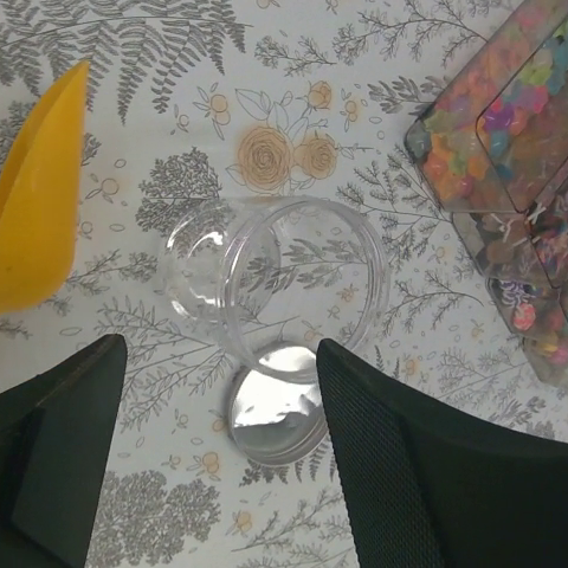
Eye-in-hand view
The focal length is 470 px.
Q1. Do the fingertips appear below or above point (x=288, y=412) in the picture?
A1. above

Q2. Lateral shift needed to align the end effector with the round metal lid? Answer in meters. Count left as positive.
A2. -0.040

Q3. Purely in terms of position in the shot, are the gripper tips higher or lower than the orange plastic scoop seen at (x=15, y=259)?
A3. lower

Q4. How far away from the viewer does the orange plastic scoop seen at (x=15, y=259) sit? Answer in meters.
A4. 0.187

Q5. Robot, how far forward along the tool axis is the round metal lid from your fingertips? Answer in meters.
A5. 0.058

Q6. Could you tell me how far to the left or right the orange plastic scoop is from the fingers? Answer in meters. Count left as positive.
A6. 0.082

